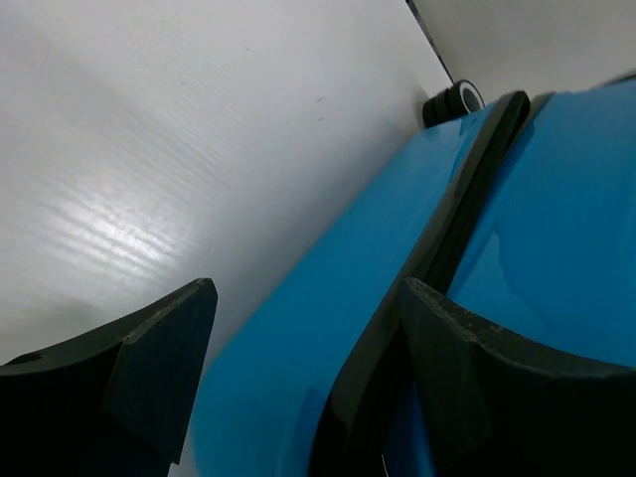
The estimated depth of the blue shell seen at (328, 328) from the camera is 18.0 cm.
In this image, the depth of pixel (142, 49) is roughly 19.9 cm.
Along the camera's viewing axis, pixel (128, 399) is 8.4 cm out.
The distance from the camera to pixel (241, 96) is 24.7 cm.
